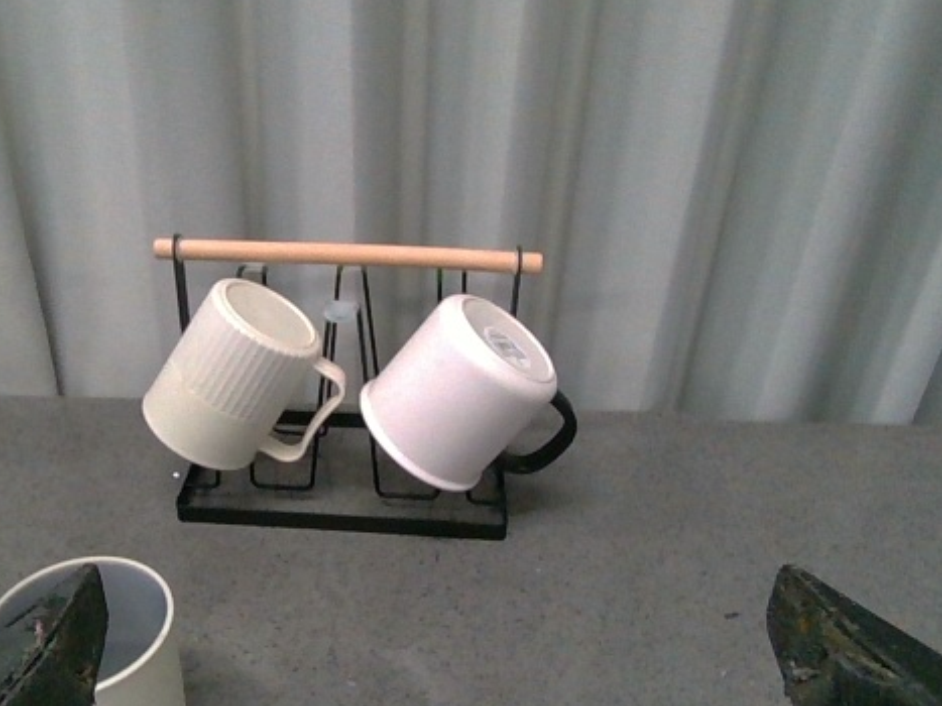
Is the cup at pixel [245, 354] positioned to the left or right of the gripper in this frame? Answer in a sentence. To grasp the cup at pixel [245, 354], the jaws have to slide left.
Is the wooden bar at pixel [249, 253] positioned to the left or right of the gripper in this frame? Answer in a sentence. To grasp the wooden bar at pixel [249, 253], the jaws have to slide left.
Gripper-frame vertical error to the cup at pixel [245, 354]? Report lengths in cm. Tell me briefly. Shift 13.7 centimetres down.
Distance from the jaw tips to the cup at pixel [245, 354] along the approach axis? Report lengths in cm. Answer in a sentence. The forward offset of the cup at pixel [245, 354] from the gripper's fingertips along the gripper's axis is 34.0 centimetres.
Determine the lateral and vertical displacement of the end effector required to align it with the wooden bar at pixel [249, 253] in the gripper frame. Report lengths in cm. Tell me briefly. Move 7.9 centimetres left and 10.6 centimetres down.
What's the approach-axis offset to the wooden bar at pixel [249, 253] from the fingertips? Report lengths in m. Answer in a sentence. For the fingertips to be even with the wooden bar at pixel [249, 253], the arm must advance 0.425 metres.
